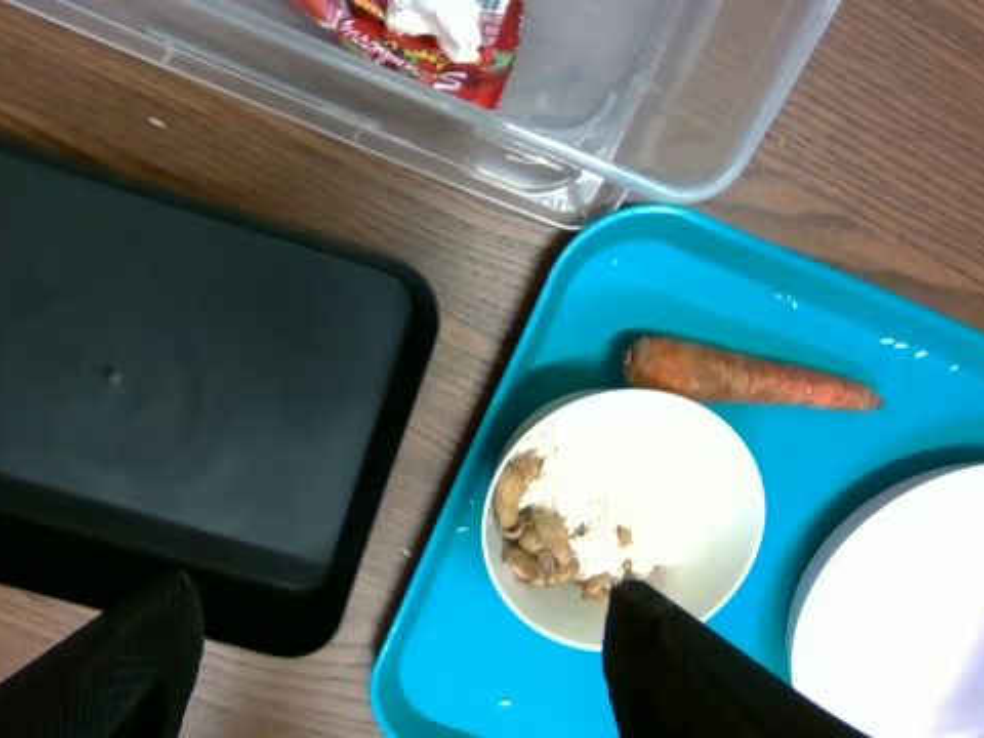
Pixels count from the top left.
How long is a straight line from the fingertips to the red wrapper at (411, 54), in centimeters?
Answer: 21.8
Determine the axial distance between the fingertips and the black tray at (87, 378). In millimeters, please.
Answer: 206
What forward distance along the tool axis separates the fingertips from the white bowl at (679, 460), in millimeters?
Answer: 178
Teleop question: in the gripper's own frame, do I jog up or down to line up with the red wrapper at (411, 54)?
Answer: up
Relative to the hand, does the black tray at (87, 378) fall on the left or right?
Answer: left
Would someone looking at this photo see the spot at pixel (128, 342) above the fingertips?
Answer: yes
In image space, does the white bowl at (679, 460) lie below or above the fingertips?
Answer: above
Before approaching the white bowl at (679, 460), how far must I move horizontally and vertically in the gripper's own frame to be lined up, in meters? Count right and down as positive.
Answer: (0.123, 0.094)
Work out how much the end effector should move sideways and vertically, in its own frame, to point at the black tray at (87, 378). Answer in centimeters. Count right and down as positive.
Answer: (-14.8, 6.7)
